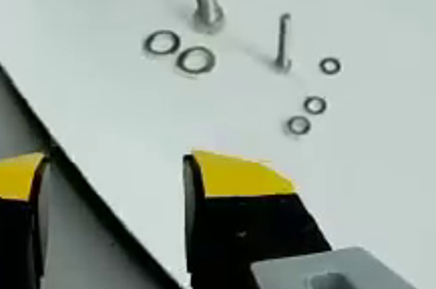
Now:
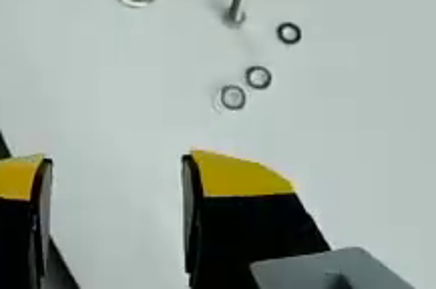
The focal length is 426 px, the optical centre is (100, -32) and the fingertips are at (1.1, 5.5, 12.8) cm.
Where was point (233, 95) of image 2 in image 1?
[299, 123]
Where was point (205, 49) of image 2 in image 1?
[263, 94]
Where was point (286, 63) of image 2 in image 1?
[334, 90]
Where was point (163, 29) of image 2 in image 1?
[223, 88]
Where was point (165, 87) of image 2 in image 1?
[239, 132]
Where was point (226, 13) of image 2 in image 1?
[274, 63]
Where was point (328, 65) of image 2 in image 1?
[375, 84]
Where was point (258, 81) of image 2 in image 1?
[315, 108]
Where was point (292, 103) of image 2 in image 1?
[349, 122]
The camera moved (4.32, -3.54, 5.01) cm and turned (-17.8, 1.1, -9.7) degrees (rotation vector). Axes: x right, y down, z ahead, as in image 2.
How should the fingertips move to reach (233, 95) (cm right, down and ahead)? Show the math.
Match in image 1: (299, 123)
Lens distortion: too large to triangulate
Depth ≈ 26.5 cm
Right of the camera ≈ 8.9 cm
Down from the camera ≈ 8.4 cm
Offset = (right, down, depth) - fingertips = (8.9, 8.4, 26.5) - (1.1, 5.5, 12.8) = (7.8, 2.9, 13.7) cm
Would the fingertips close on that exact spot? no
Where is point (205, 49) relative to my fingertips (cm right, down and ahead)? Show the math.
Match in image 1: (263, 94)
Lens distortion: too large to triangulate
Depth ≈ 28.9 cm
Right of the camera ≈ 7.4 cm
Down from the camera ≈ 5.7 cm
Offset = (right, down, depth) - fingertips = (7.4, 5.7, 28.9) - (1.1, 5.5, 12.8) = (6.3, 0.2, 16.1) cm
Would the fingertips close on that exact spot? no
